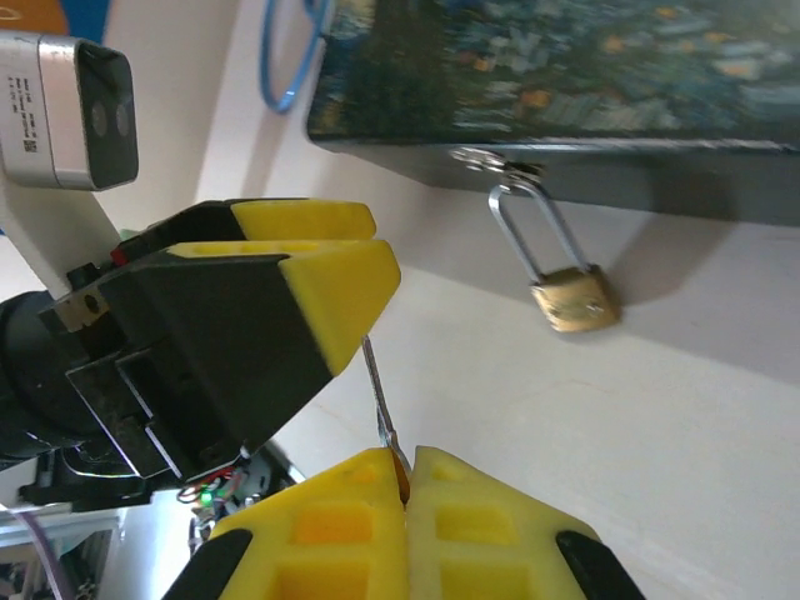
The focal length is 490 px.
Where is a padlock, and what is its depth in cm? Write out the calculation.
Pixel: (576, 299)
Edge pixels: (502, 178), (596, 329)
Apparent span = √((596 - 502)² + (329 - 178)²) = 178 px
Physical span ≈ 7.3 cm
Distance = focal length × physical span / apparent span = 490 × 7.3 / 178 = 20.1 cm
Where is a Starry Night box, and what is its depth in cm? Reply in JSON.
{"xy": [659, 100], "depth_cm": 11.8}
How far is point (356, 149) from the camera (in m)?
0.228
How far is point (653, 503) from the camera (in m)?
0.186
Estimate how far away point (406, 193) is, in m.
0.319
